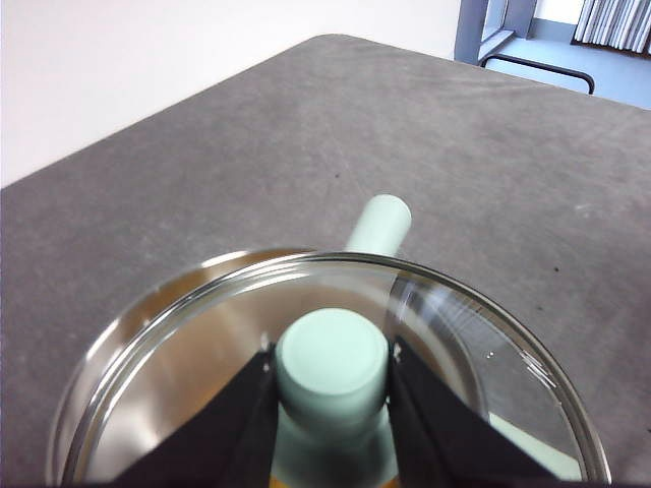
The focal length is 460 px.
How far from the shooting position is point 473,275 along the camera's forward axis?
410 mm

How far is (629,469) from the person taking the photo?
11.34 inches

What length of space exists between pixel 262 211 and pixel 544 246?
27.7 centimetres

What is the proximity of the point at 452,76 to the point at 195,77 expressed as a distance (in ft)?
1.256

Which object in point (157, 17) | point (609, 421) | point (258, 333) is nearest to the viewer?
point (258, 333)

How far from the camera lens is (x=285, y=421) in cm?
11.4

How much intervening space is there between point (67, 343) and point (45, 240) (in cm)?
13.9

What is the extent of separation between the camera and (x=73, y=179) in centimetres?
52.1

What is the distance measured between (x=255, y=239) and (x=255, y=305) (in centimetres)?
26.6

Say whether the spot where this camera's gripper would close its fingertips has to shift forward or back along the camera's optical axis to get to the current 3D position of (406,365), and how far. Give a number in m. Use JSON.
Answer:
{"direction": "back", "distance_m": 0.021}

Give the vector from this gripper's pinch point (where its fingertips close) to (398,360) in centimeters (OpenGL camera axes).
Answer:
(1.4, 0.3, 1.8)

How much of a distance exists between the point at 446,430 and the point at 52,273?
432 mm

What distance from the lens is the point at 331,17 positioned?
2.830 feet

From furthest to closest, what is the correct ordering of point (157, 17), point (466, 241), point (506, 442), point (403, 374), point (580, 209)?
point (157, 17)
point (580, 209)
point (466, 241)
point (403, 374)
point (506, 442)

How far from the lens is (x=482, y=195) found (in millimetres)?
494

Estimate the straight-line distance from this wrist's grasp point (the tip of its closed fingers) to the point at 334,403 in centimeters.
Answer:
1.9

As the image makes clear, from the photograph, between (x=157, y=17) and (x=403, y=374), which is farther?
(x=157, y=17)

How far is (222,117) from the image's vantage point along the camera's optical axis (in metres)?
0.624

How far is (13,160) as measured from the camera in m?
0.511

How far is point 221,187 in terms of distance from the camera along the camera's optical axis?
20.03 inches

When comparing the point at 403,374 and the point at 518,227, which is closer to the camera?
the point at 403,374

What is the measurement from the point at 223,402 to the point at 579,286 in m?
0.387

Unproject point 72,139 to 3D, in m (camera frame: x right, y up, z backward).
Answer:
(-0.312, 0.126, -0.556)

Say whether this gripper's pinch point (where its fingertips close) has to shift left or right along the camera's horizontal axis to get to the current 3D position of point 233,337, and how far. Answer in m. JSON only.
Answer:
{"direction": "left", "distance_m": 0.040}

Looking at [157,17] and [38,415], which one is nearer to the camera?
[38,415]

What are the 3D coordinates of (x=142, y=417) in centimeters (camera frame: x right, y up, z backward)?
(-6.5, -5.9, -15.9)

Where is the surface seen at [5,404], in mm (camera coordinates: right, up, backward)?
(-229, -112, -323)
